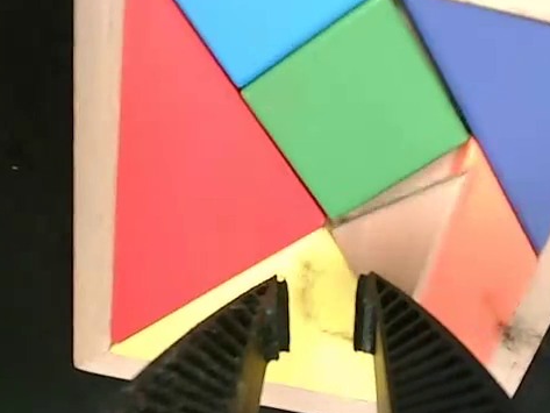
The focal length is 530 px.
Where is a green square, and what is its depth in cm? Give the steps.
Location: (355, 118)
Opposite edges: (287, 158), (428, 62)
Size in pixels = √((428 − 287)² + (158 − 62)²) = 171 px
Real size ≈ 3.9 cm
Distance from the camera = focal length × real size / size in pixels = 530 × 3.9 / 171 = 12.1 cm
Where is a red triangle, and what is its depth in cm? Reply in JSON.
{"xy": [191, 175], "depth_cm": 13.1}
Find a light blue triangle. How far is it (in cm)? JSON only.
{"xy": [256, 6], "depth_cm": 11.5}
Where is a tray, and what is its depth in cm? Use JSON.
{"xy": [307, 394], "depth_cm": 16.0}
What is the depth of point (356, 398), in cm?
16.0
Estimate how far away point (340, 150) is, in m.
0.13
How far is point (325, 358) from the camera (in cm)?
15.4
